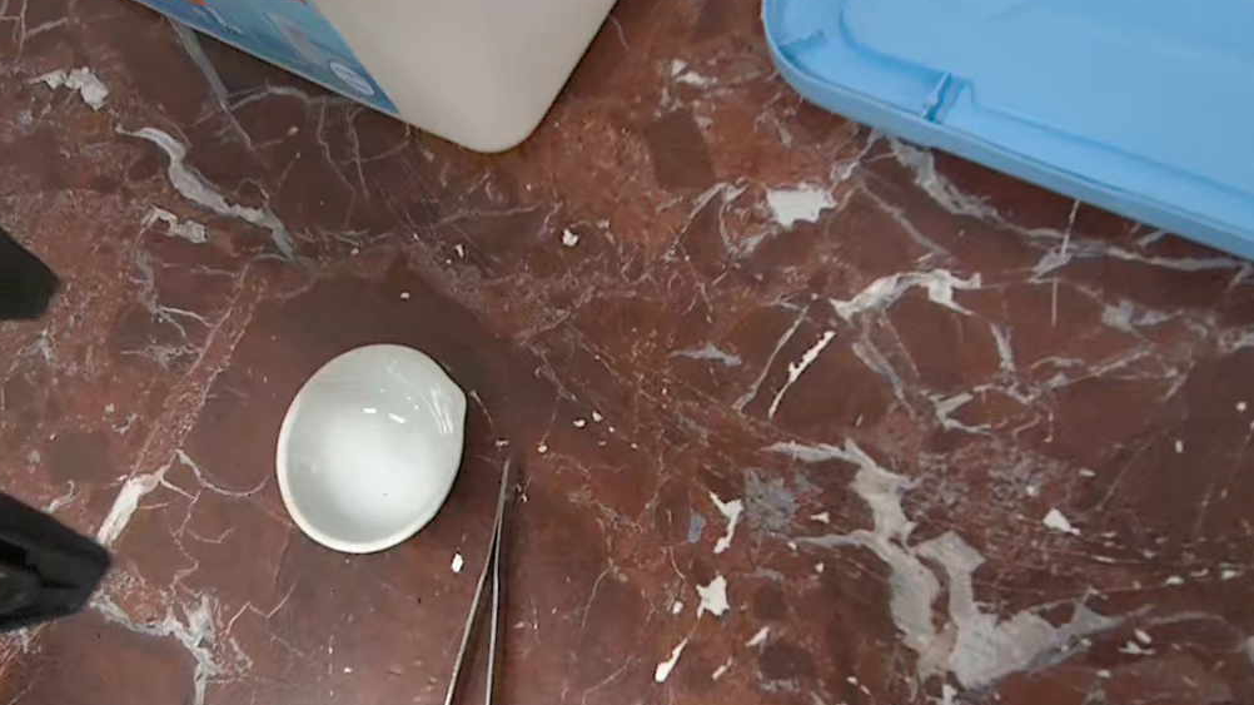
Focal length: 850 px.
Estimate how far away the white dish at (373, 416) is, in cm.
26.4
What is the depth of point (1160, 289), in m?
0.24
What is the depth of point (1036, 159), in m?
0.25
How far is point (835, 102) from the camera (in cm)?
27.4
